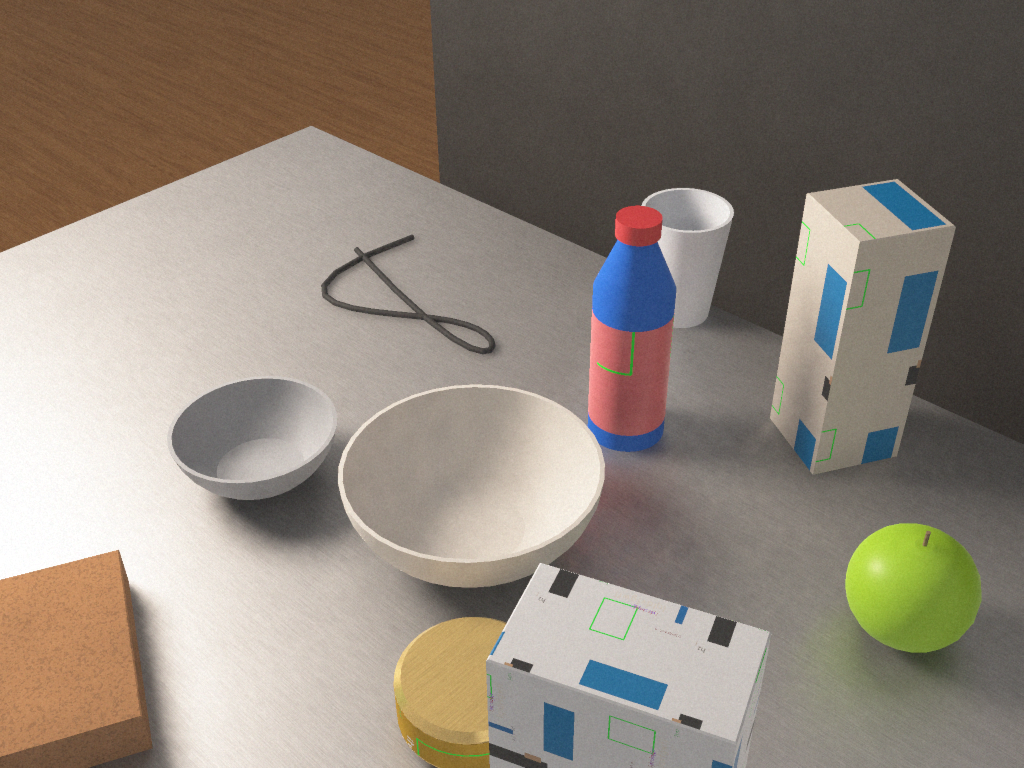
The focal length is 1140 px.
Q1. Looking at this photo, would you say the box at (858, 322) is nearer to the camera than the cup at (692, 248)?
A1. Yes

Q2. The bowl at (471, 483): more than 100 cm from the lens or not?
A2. No

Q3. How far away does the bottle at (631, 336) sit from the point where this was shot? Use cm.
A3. The bottle at (631, 336) sits about 75.6 cm away.

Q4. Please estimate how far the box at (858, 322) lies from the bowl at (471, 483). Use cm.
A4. About 27.7 cm apart.

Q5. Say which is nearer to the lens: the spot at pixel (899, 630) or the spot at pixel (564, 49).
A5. It's the spot at pixel (899, 630).

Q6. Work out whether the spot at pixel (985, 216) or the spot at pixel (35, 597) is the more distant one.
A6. I think the spot at pixel (985, 216).

